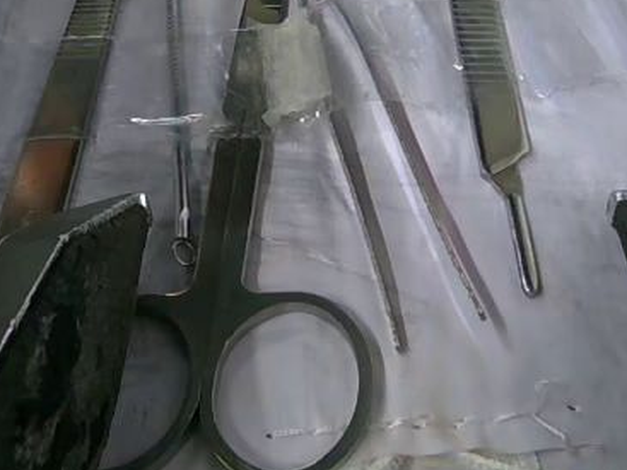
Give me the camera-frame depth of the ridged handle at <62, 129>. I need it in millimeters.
114 mm
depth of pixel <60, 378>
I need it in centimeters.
7 cm
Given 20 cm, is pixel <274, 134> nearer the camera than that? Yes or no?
Yes
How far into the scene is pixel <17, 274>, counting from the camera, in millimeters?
69 mm
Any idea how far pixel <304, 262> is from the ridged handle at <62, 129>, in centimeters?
5 cm
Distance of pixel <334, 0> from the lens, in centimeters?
13 cm
